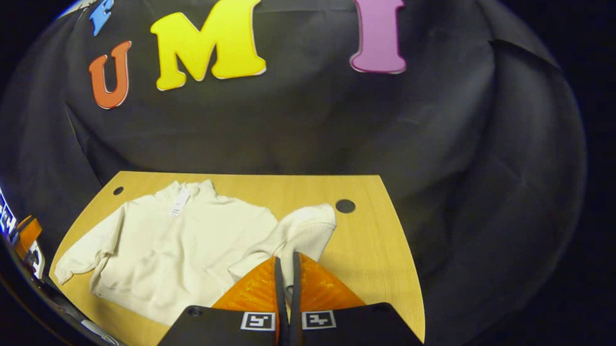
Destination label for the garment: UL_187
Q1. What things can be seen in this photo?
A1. A cream long-sleeved garment on a wooden table, an orange and black gripper with square markers, and colourful letters on a dark cloth backdrop.

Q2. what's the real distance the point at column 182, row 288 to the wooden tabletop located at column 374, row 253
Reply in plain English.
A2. Estimated: 415 millimeters.

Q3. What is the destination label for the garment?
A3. UL_187

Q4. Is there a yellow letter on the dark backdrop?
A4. Yes, a yellow M.

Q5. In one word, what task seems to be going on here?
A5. Folding

